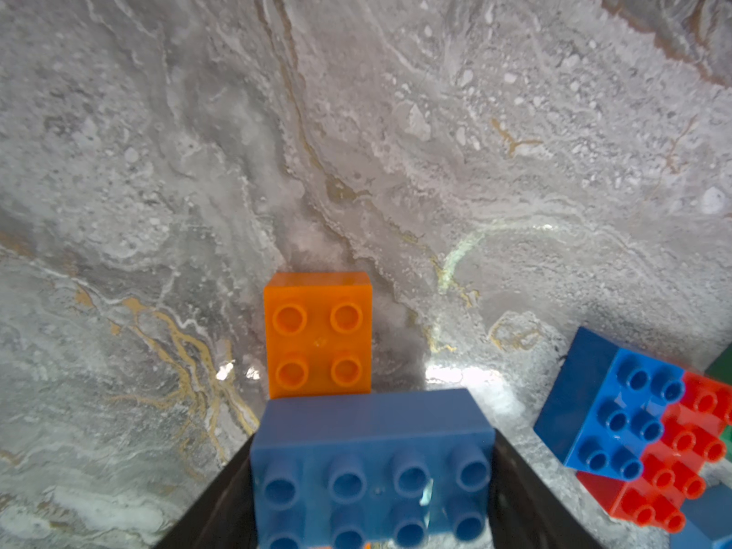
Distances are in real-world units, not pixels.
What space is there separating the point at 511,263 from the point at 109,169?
0.453 ft

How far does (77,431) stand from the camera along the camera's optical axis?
114mm

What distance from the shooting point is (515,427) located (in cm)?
13.2

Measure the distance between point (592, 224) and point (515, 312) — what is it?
0.043 m

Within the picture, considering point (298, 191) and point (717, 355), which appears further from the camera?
point (717, 355)

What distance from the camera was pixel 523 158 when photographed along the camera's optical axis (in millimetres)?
108

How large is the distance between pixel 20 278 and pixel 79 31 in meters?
0.072

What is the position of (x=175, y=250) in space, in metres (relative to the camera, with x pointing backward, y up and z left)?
(-0.104, 0.008, 0.062)

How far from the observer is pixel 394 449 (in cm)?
8.1

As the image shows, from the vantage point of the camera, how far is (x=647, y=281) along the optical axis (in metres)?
0.124

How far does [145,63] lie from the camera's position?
0.301 feet

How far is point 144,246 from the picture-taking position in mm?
102

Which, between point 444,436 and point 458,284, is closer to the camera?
point 444,436

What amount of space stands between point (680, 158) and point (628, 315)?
6.0 cm

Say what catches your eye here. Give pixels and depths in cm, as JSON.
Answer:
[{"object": "marble table", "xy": [558, 166], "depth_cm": 11.0}, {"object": "orange brick", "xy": [318, 334], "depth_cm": 9.3}, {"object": "blue brick", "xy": [371, 476], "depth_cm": 8.1}]

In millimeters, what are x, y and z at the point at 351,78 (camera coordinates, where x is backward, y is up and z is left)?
(-97, 58, 5)

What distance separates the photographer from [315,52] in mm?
95

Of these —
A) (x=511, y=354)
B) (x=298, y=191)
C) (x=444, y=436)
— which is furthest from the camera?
(x=511, y=354)
